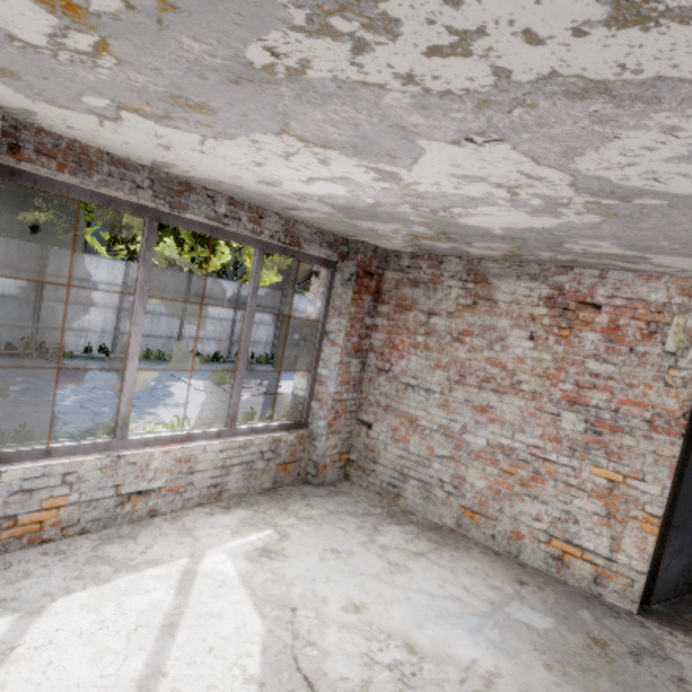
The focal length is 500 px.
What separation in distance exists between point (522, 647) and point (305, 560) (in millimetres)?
1921

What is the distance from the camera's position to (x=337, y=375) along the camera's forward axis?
21.0 feet

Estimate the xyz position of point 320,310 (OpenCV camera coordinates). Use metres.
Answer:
(-0.34, -0.44, 6.46)

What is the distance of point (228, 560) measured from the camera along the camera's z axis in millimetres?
4340

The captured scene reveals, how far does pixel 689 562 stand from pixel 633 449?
158cm

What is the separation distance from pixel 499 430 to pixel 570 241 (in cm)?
240

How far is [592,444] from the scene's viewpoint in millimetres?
5137

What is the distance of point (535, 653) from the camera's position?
3893mm

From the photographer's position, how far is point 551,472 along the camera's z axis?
5.35 meters

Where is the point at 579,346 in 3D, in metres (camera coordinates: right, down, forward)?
(2.40, 0.02, 5.26)

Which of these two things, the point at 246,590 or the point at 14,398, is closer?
the point at 246,590

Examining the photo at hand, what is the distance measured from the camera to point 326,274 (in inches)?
253

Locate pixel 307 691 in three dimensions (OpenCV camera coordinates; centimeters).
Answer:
(-24, 214, 305)

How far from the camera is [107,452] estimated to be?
443cm

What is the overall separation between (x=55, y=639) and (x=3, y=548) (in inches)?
45.1

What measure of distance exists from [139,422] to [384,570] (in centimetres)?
877

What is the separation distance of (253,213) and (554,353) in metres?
3.46

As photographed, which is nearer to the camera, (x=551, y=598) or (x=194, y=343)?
(x=551, y=598)

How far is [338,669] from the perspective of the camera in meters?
3.29

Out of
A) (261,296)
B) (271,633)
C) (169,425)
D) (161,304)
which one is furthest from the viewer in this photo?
(261,296)

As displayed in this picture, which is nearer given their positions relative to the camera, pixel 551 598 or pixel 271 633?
pixel 271 633

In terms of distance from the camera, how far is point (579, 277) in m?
5.30

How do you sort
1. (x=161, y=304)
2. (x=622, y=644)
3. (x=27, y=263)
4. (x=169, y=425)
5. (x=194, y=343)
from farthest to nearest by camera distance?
(x=194, y=343)
(x=161, y=304)
(x=27, y=263)
(x=169, y=425)
(x=622, y=644)
